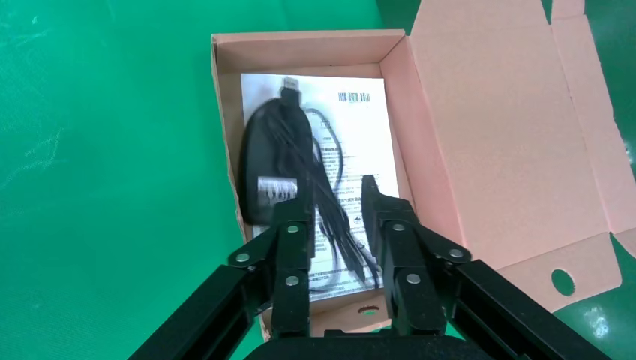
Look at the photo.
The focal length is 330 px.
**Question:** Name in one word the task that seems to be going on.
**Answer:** Unpacking

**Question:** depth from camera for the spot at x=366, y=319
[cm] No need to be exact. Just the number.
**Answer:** 27

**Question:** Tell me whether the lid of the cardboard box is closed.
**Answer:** No, the lid is open.

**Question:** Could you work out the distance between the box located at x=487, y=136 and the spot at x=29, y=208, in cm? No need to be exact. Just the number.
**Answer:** 38

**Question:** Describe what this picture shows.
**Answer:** A black two-fingered gripper reaches over an open cardboard box on a green surface, with a black corded device lying on a printed white paper inside.

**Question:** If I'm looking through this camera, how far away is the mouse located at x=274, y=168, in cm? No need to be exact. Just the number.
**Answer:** 27

